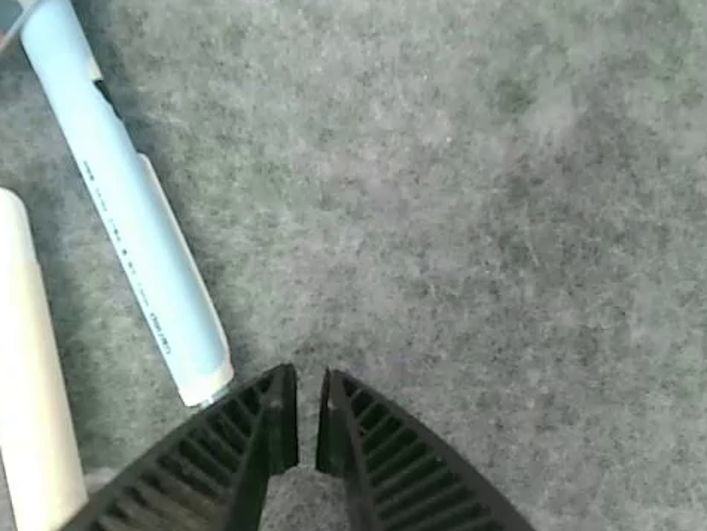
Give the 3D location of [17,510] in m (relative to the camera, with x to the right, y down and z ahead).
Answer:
(-0.059, 0.043, 0.117)

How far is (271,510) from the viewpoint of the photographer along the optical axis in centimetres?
12.9

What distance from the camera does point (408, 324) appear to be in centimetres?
13.8

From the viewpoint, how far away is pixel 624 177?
5.84 inches

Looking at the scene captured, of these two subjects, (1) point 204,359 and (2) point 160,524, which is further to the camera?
(1) point 204,359

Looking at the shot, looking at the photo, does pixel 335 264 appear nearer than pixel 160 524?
No

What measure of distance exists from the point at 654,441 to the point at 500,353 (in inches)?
1.52

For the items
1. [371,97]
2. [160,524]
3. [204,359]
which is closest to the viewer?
[160,524]

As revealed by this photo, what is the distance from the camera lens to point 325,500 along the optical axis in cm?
13.1

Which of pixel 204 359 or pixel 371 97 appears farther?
pixel 371 97

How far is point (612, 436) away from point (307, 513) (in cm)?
6.6

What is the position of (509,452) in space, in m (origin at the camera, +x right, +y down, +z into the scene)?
(0.032, 0.038, 0.139)

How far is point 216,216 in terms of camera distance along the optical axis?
134mm

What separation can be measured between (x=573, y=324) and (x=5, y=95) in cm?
12.3

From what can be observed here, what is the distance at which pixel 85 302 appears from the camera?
0.421ft

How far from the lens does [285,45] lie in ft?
0.458

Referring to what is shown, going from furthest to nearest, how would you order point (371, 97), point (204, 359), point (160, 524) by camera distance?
point (371, 97) > point (204, 359) > point (160, 524)

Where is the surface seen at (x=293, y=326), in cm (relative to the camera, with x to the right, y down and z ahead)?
(-1.2, 1.2, 13.4)

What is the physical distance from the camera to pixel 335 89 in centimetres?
14.1

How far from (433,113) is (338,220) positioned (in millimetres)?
30

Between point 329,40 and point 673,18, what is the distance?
0.253 ft

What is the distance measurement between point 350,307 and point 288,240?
18 mm

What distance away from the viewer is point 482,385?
5.49 inches
